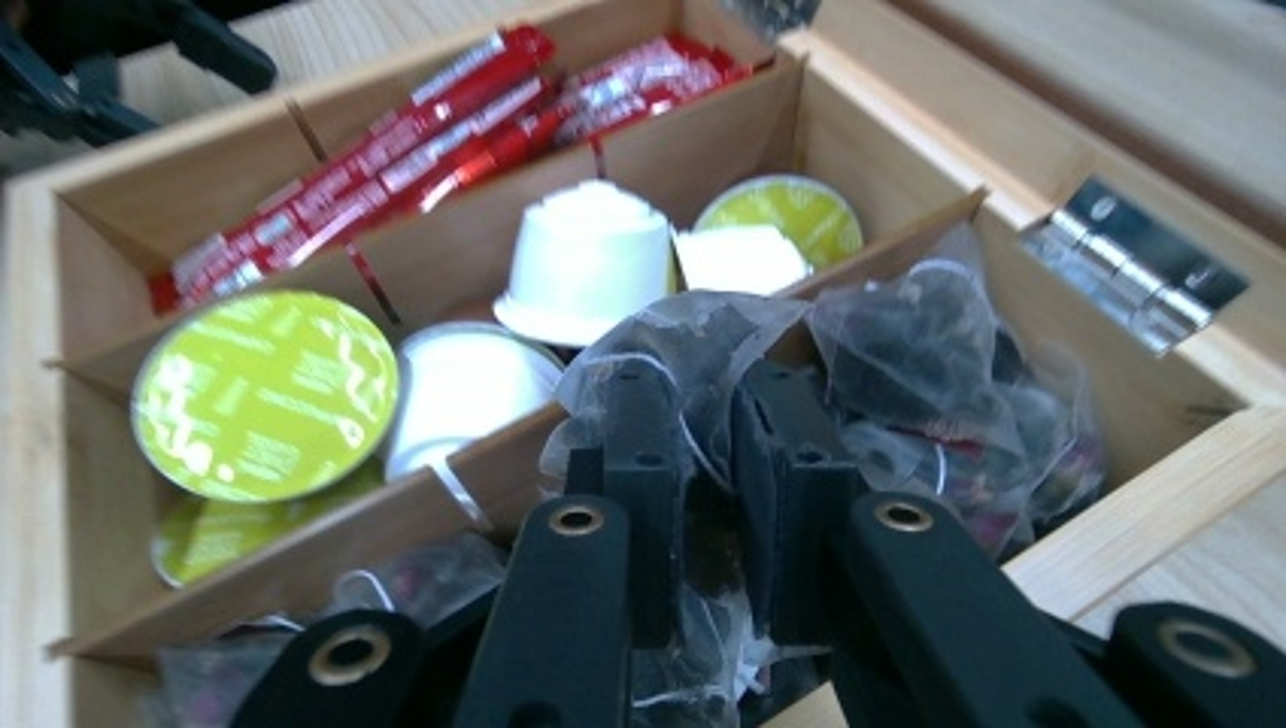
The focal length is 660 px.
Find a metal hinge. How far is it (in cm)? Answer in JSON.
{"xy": [1138, 274], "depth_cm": 14.1}
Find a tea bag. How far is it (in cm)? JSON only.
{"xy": [690, 326], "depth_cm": 10.8}
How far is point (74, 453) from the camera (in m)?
0.14
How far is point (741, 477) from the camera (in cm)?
9.2
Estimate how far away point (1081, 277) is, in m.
0.14
